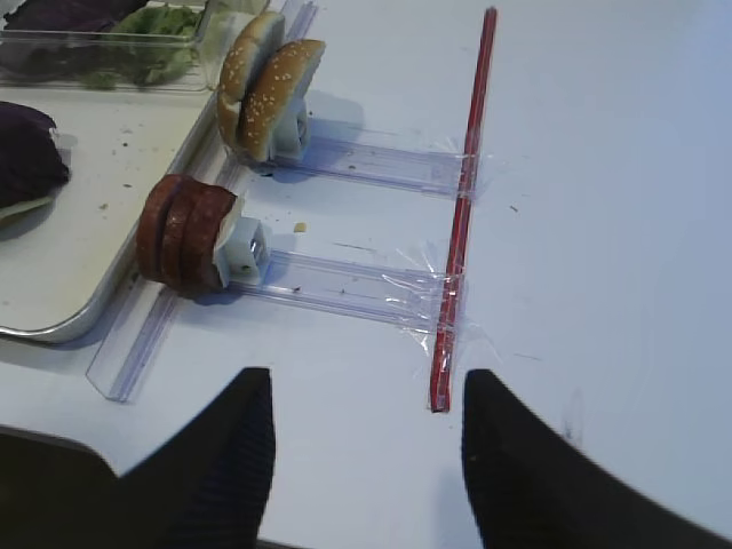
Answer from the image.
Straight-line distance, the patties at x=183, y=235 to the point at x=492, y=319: 18.1 cm.
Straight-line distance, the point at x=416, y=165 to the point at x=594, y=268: 14.0 cm.
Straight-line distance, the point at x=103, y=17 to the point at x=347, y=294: 31.4 cm.
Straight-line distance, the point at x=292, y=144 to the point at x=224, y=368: 16.4 cm.
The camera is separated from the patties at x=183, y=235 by 29.6 cm.
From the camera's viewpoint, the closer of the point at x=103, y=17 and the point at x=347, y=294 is the point at x=347, y=294.
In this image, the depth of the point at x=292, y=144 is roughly 39.0 cm.
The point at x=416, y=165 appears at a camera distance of 40.6 cm.
